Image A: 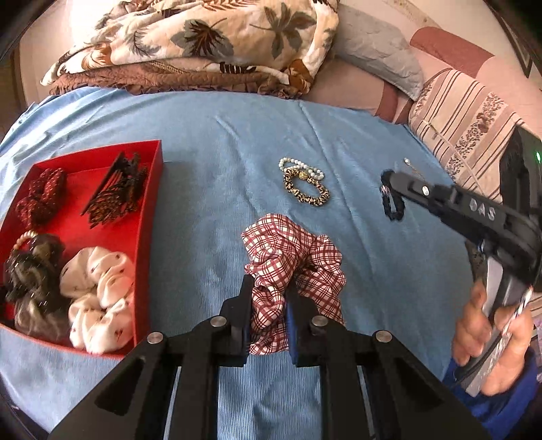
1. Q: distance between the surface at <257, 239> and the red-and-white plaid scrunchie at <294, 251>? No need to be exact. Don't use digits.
two centimetres
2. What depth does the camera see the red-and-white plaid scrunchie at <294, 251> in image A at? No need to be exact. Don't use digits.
twelve centimetres
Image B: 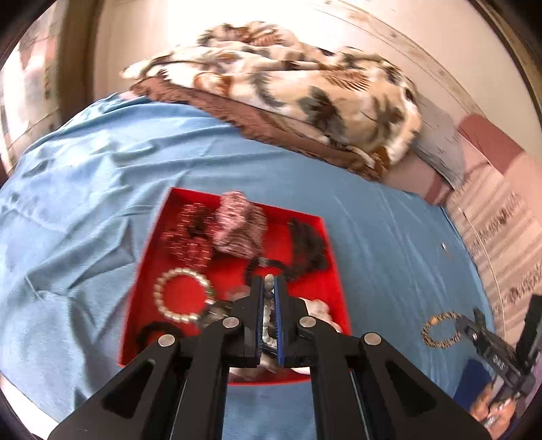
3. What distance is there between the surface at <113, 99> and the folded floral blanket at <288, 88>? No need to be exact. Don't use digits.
fifty-four centimetres
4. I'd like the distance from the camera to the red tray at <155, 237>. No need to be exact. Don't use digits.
twenty-two centimetres
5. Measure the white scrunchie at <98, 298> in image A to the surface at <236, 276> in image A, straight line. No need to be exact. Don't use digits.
twelve centimetres
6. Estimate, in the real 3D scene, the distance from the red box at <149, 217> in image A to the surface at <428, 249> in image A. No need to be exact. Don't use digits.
thirty-seven centimetres
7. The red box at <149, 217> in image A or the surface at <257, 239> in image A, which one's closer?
the surface at <257, 239> in image A
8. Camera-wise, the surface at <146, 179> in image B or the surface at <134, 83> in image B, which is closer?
the surface at <146, 179> in image B
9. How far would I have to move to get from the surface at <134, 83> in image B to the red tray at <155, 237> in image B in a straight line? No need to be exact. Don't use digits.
seventy centimetres
